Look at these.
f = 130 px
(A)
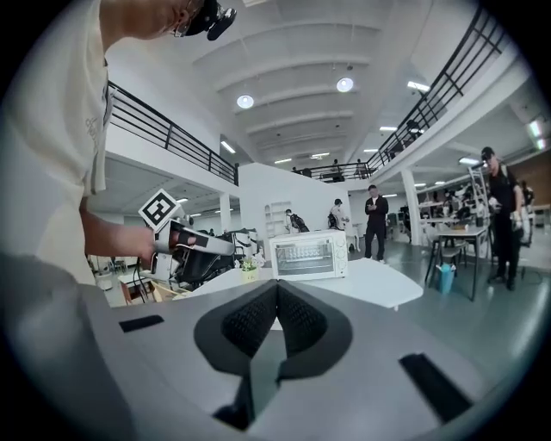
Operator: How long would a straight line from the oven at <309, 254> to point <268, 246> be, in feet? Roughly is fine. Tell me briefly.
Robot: Straight line: 10 ft.
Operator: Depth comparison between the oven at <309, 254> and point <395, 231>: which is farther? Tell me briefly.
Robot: Point <395, 231>, I'd say.
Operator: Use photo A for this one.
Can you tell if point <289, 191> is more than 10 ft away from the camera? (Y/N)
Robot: Y.
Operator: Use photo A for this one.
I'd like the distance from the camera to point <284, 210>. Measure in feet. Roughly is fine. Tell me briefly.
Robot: 14 ft, roughly.
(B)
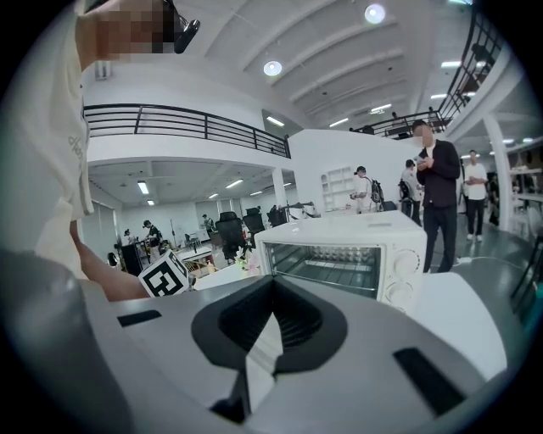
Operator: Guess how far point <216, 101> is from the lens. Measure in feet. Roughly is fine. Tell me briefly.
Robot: Depth: 9 ft.
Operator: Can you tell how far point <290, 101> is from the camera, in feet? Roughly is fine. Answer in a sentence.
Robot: The depth is 16 ft.
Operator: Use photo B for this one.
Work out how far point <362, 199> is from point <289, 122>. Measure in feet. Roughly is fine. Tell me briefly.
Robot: Somewhere around 17 ft.
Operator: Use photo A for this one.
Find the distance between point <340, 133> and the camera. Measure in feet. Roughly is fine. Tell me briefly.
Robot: Maybe 20 ft.
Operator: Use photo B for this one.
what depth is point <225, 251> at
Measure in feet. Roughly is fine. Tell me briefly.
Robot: Around 7 ft.
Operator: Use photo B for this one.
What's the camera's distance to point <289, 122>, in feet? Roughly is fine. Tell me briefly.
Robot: Close to 17 ft.
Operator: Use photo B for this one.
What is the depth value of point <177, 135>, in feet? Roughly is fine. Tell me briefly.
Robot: 7 ft from the camera.
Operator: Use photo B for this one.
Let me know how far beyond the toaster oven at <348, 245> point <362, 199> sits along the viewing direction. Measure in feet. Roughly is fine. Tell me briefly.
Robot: Something like 6 ft.
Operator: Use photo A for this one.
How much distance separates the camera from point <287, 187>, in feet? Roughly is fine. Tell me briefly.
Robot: Maybe 14 ft.
